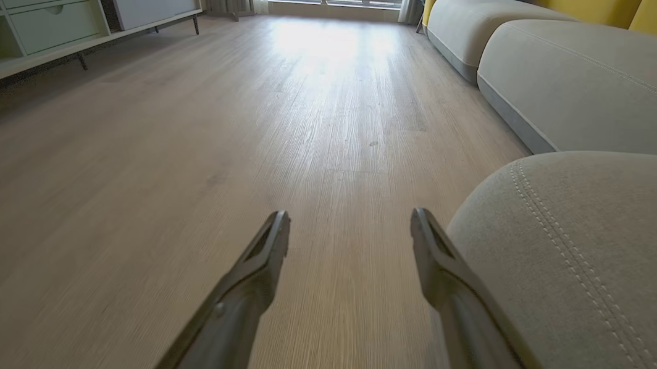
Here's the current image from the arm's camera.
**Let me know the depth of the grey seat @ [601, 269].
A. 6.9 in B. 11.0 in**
A

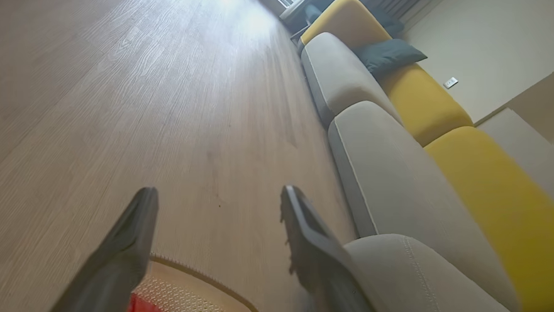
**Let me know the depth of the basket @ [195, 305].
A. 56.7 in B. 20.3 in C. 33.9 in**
B

